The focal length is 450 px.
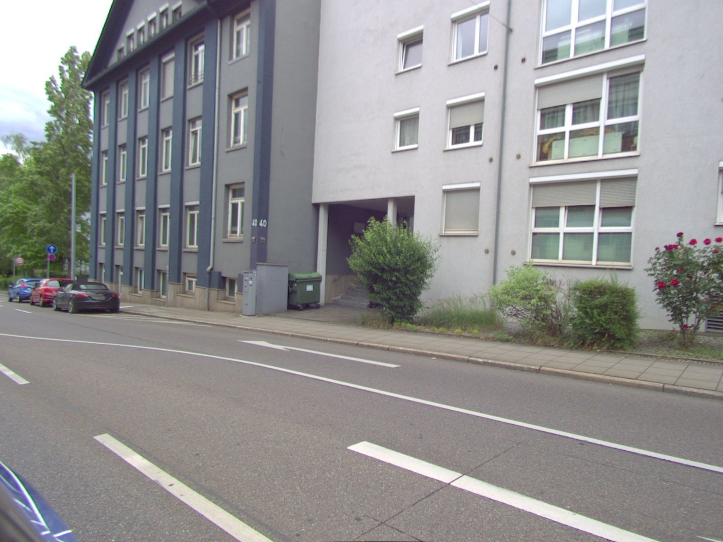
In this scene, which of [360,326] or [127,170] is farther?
[127,170]

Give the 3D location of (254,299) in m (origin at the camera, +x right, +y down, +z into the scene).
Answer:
(-3.95, 1.04, 16.98)

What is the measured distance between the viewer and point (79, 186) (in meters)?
38.6

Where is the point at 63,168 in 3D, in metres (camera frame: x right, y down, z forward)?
(-25.25, -8.44, 39.53)

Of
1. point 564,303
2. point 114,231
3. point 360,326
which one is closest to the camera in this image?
point 564,303

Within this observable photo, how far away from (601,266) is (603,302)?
280 cm

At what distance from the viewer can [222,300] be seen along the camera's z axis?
19639mm

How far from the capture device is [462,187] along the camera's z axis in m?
14.2

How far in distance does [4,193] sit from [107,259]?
27.6 metres

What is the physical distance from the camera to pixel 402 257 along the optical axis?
12326 millimetres

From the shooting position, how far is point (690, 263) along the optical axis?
823cm

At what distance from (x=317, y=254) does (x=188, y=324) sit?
5885 millimetres

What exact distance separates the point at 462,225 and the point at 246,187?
29.1 ft

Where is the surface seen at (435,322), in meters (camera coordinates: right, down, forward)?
(2.10, 1.39, 12.55)

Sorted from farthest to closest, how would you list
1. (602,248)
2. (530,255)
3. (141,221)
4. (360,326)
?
(141,221), (360,326), (530,255), (602,248)

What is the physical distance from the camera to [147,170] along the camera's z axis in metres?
25.0

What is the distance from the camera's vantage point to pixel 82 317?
18159 millimetres

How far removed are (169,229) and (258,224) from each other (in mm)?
7090

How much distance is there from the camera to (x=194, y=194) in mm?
21261

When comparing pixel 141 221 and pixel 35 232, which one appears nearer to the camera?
pixel 141 221

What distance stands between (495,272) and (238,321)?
866 centimetres

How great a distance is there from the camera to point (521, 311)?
10463 mm

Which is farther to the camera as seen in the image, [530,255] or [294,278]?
[294,278]
